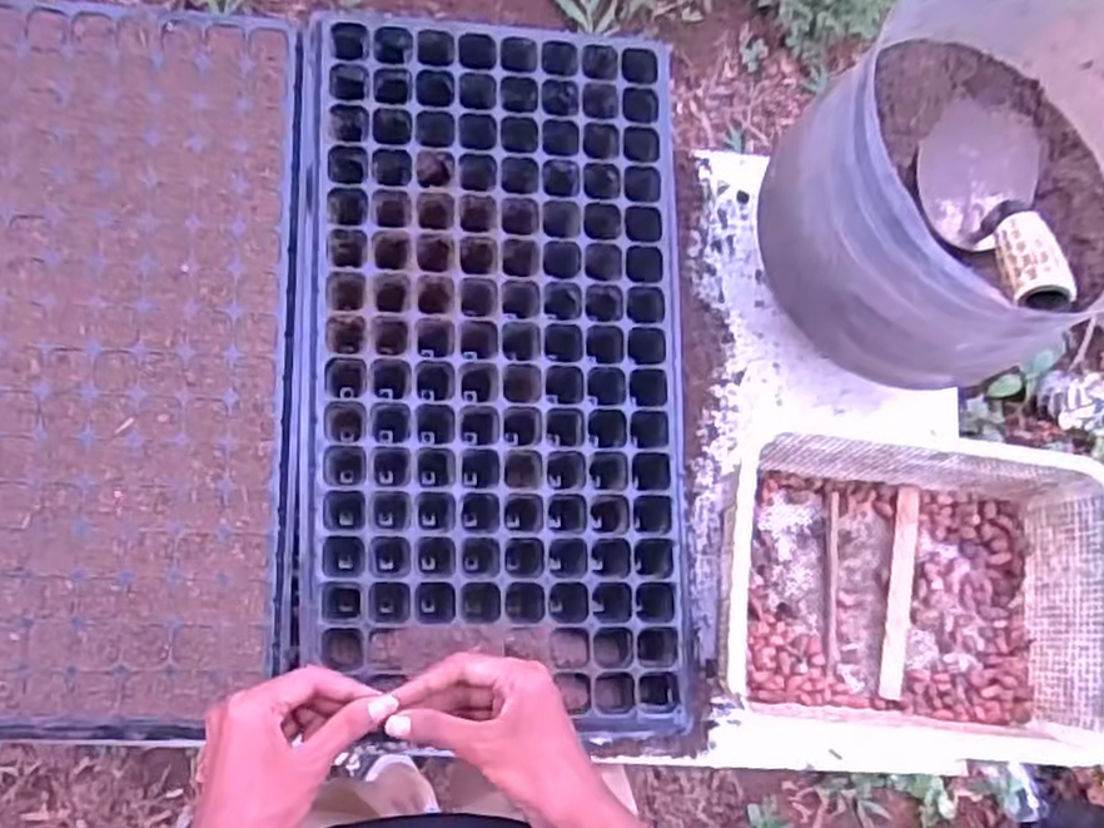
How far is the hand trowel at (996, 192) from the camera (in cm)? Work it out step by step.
Edges: (970, 97), (1022, 307)
Physical size ~ 14.7 cm
Apparent size = sqrt((1022 - 970)**2 + (307 - 97)**2) = 216 px
Focal length ~ 880 px
Distance from the camera = focal length * physical size / apparent size = 880 * 14.7 / 216 = 59.9 cm
